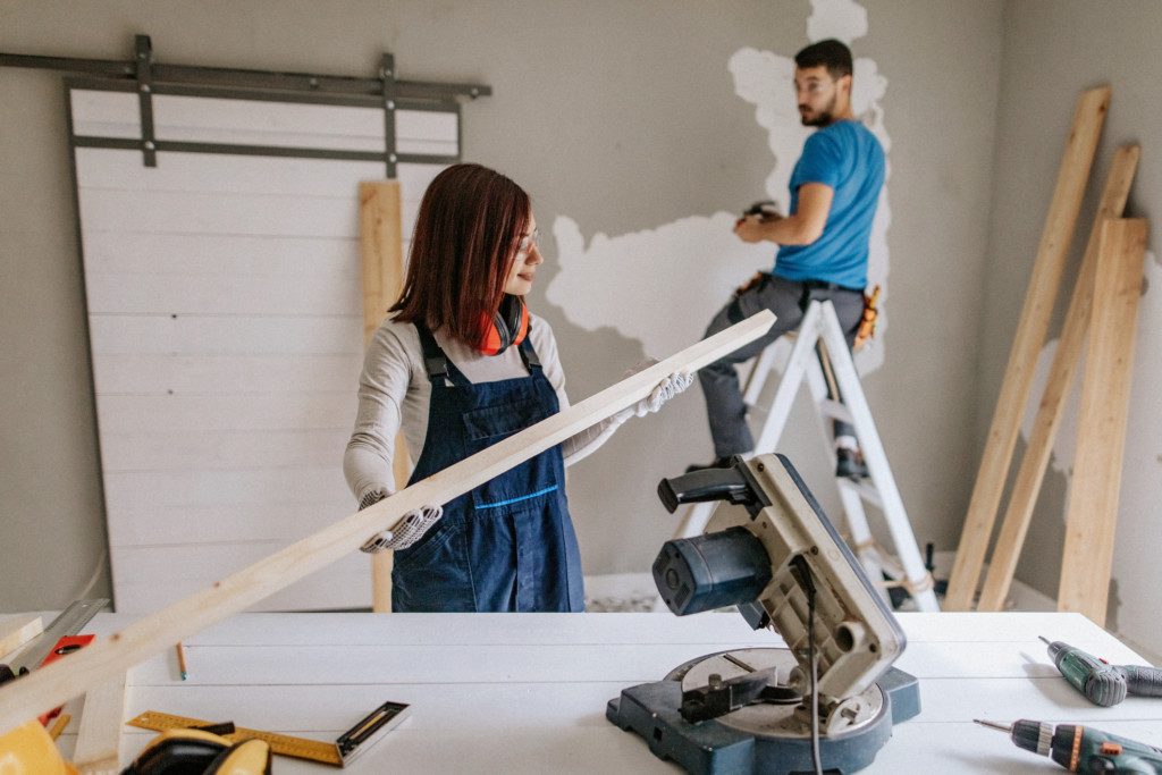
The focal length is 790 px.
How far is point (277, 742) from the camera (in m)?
0.992
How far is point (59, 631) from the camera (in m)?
1.134
